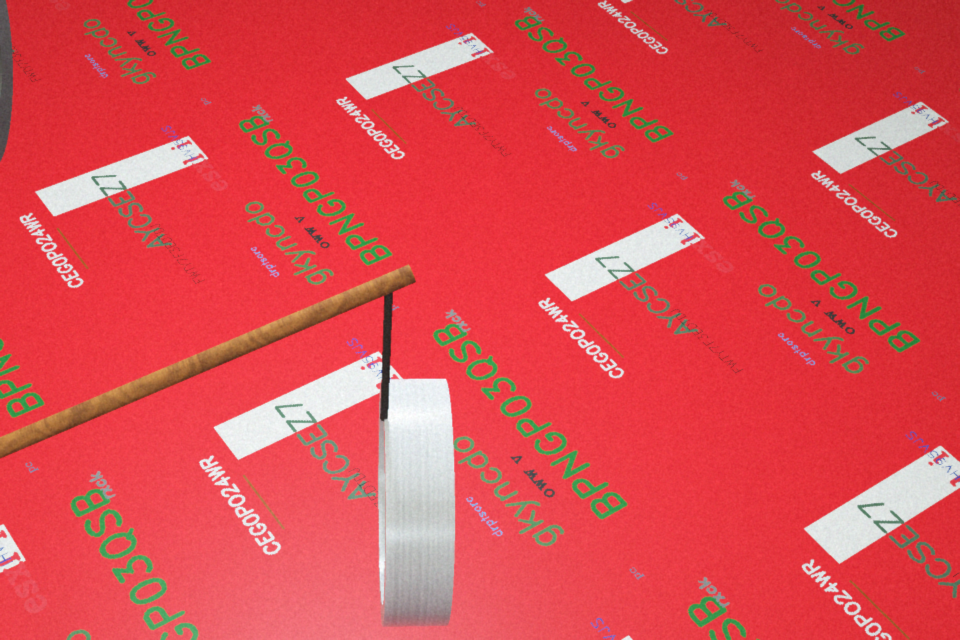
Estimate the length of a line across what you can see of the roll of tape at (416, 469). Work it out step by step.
Real span ≈ 8.9 cm
Endpoints: (416, 379), (416, 625)
Apparent span = 625 − 379 = 246 px
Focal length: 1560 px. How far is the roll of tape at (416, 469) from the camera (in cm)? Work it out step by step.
Distance from the camera = focal length × real span / apparent span = 1560 × 8.9 / 246 = 56.4 cm
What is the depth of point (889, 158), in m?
1.118
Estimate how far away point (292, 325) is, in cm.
50.3
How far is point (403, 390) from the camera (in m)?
0.571
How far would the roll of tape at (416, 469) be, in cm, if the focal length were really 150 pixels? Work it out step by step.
Distance from the camera = focal length × real span / apparent span = 150 × 8.9 / 246 = 5.4 cm
